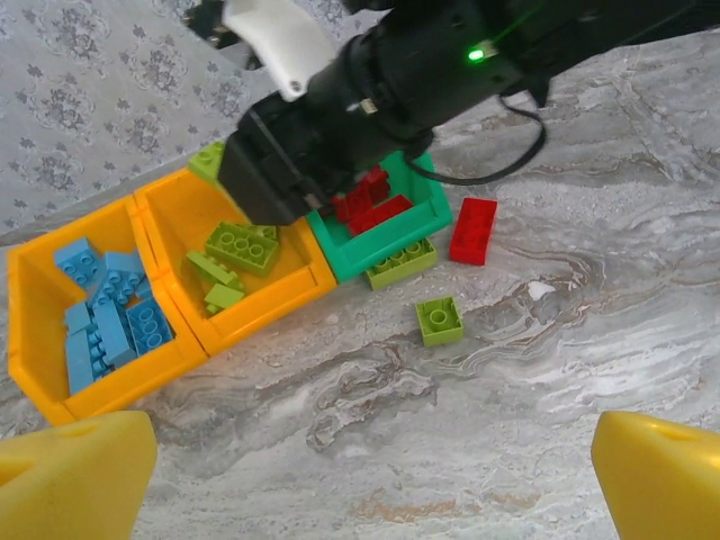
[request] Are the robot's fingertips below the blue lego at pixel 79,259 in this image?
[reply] Yes
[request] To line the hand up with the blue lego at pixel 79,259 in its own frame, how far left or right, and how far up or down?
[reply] Left by 26.7 cm, down by 9.2 cm
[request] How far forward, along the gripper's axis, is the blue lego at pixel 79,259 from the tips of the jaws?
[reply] About 29.4 cm
